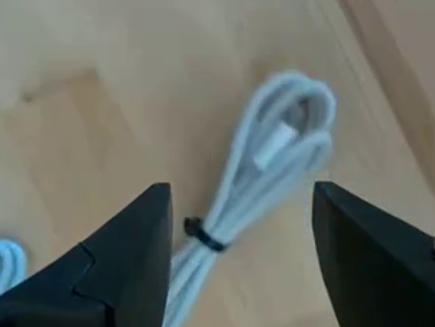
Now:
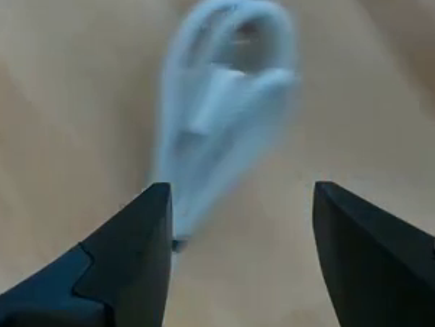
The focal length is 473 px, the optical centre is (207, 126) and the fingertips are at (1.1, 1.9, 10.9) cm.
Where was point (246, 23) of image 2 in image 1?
[305, 97]
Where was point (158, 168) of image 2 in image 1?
[222, 189]
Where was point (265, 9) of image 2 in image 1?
[319, 88]
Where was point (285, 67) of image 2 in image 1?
[328, 131]
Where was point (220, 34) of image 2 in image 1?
[286, 101]
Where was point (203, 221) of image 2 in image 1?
[243, 234]
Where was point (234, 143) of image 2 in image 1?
[280, 181]
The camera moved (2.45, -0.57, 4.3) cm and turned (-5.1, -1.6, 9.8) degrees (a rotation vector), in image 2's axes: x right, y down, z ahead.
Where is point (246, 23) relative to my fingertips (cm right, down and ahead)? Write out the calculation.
In image 1: (305, 97)
Lens distortion: small
Without the rotation = (305, 97) rotated by (5.1, 1.6, -9.8) degrees = (310, 37)
Disparity in x = 310 - 246 = 64 px
Pixels from centre = 310 - 207 = 103 px
Depth = (focal length · move right - pixels from centre · move ahead) / disparity = (473 · 2.45 - 103 · 4.3) / 64 = (1158.85 - 442.9) / 64 = 715.95 / 64 = 11.2 cm
Right of the camera = (x - centre x) · depth / focal length = (246 - 207) · 11.2 / 473 = 0.9 cm
Down from the camera = (y - centre y) · depth / focal length = (23 - 126) · 11.2 / 473 = -2.4 cm
From the fingertips = (right, down, depth) - fingertips = (0.9, -2.4, 11.2) - (1.1, 1.9, 10.9) = (-0.2, -4.3, 0.3) cm
Between the fingers? no
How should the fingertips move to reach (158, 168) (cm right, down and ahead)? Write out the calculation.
In image 1: (222, 189)
Lens distortion: small
Without the rotation = (222, 189) rotated by (5.1, 1.6, -9.8) degrees = (242, 142)
Disparity in x = 242 - 158 = 84 px
Pixels from centre = 242 - 207 = 35 px
Depth = (focal length · move right - pixels from centre · move ahead) / disparity = (473 · 2.45 - 35 · 4.3) / 84 = (1158.85 - 150.5) / 84 = 1008.35 / 84 = 12.0 cm
Right of the camera = (x - centre x) · depth / focal length = (158 - 207) · 12.0 / 473 = -1.2 cm
Down from the camera = (y - centre y) · depth / focal length = (168 - 126) · 12.0 / 473 = 1.1 cm
From the fingertips = (right, down, depth) - fingertips = (-1.2, 1.1, 12.0) - (1.1, 1.9, 10.9) = (-2.3, -0.8, 1.1) cm
Between the fingers? maybe
